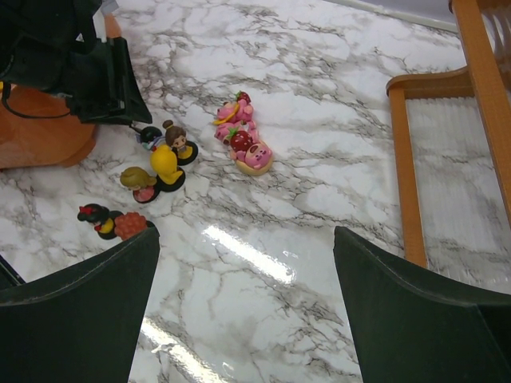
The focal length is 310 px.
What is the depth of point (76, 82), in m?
0.355
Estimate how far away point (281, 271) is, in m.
0.396
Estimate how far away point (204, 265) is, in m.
0.418
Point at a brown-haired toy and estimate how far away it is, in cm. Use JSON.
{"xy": [185, 149], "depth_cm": 48.0}
